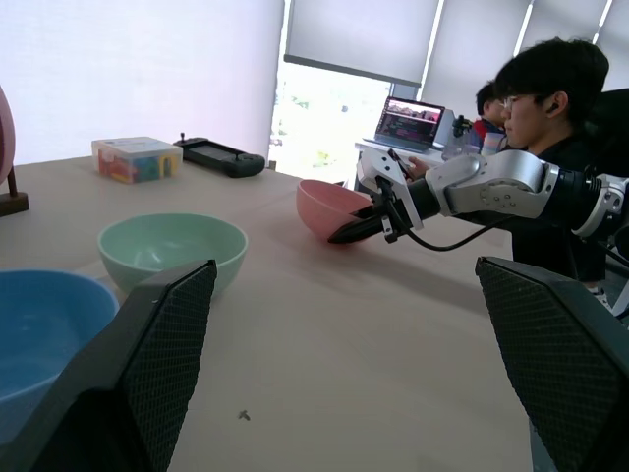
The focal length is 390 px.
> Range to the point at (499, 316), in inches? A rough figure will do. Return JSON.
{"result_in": 4}
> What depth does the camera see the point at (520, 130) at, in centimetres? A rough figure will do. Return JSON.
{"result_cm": 92}
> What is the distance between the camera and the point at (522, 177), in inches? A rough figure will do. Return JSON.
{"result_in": 15}
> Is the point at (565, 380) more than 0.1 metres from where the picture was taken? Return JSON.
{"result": false}
